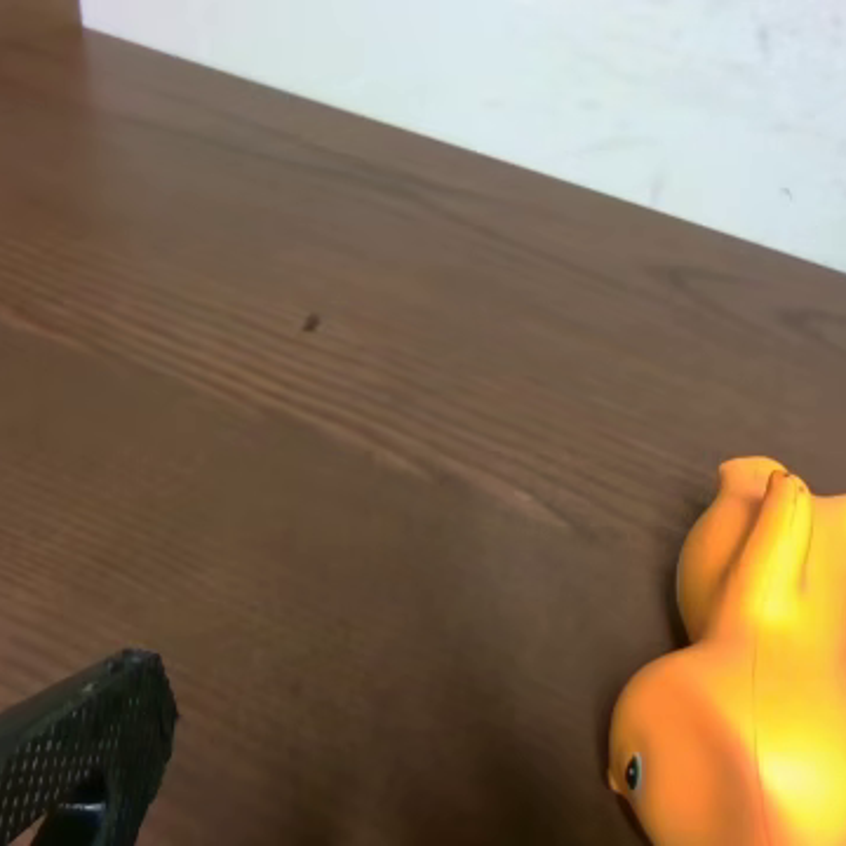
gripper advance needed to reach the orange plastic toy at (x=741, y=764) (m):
0.059
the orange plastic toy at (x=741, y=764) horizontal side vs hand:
right
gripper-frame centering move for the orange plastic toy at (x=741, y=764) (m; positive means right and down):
0.054, 0.083
